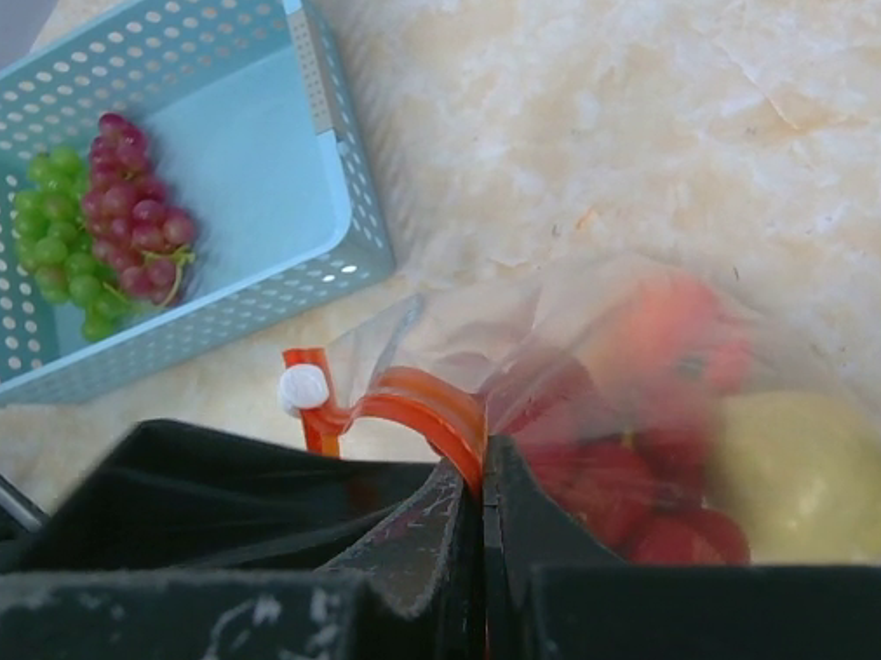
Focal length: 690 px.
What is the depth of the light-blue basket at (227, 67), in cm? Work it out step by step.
Real span ≈ 21.4 cm
Edges: (66, 40), (194, 354)
Span in pixels = √((194 - 66)² + (354 - 40)²) = 339 px
Distance from the camera = focal length × real span / span in pixels = 690 × 21.4 / 339 = 43.6 cm
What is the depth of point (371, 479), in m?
0.17
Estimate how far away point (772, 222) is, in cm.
37.2
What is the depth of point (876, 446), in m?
0.34
